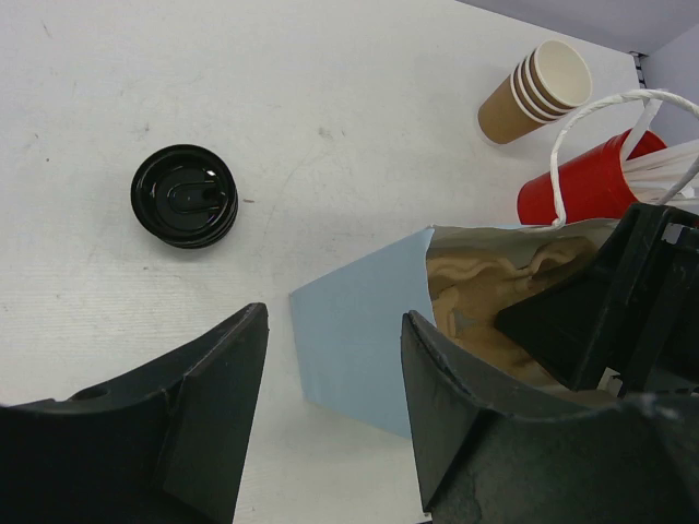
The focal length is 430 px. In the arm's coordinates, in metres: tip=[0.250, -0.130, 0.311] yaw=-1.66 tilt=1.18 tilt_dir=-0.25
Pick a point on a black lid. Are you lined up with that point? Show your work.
Black lid: pixel (182, 188)
Going straight down, the gripper lands at: (228, 358)
Gap right in the picture ≈ -0.060 m
Gap up in the picture ≈ 0.148 m
Picture right, in the arm's axes = (cos(yaw), sin(yaw)) = (cos(-1.66), sin(-1.66)) = (-0.089, -0.996)
Picture up, in the arm's axes = (-sin(yaw), cos(yaw)) = (0.996, -0.089)
Move = gap right × picture right + gap up × picture up = -0.060 × (-0.089, -0.996) + 0.148 × (0.996, -0.089) = (0.153, 0.047) m
New position = tip + move = (0.250, -0.130) + (0.153, 0.047) = (0.403, -0.083) m
Length of the move = √(0.153² + 0.047²) = 0.160 m
Lined up (within 0.02 m)? 0.160 ≥ 0.02, so no
